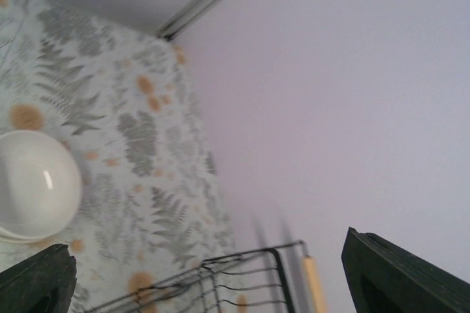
1. In gripper-forward terms, how far away is the white bowl near (19, 182) from the tips? I need it in inches. Number only.
8
2. left or right for the white bowl near (19, 182)
left
